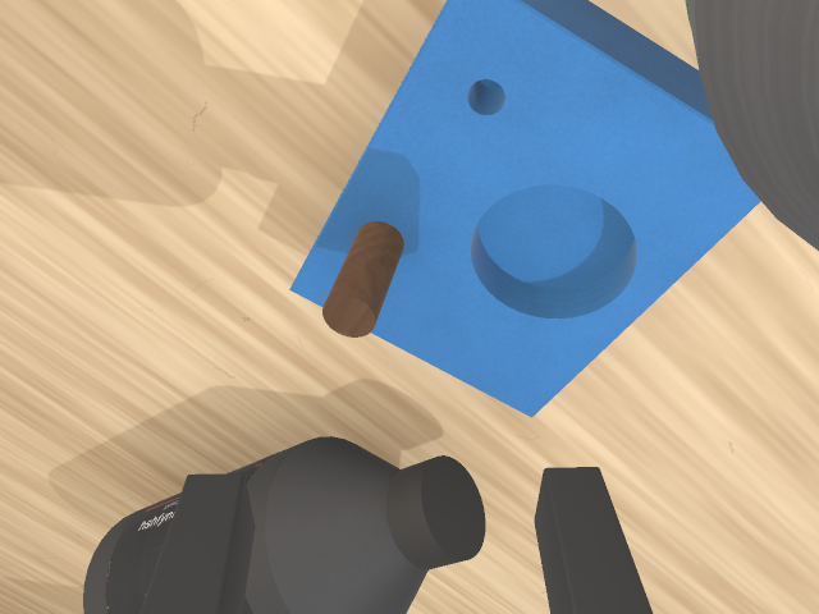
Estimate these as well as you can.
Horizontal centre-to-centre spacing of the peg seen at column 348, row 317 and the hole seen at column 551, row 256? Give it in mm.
39
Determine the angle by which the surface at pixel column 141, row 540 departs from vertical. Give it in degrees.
9
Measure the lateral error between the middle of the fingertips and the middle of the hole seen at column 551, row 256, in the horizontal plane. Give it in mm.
20
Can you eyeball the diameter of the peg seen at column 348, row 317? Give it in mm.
11
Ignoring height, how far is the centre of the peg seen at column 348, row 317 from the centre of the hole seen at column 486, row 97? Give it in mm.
44
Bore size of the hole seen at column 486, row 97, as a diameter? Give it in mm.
7
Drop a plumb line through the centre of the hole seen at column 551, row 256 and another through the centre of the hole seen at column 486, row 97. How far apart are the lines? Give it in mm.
40
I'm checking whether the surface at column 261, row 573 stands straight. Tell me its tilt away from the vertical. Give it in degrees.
49
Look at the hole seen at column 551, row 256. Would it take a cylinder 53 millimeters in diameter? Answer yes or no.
No.
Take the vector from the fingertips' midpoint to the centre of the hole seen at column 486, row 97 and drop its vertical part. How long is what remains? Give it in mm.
39
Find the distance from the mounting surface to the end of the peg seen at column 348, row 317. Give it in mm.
27
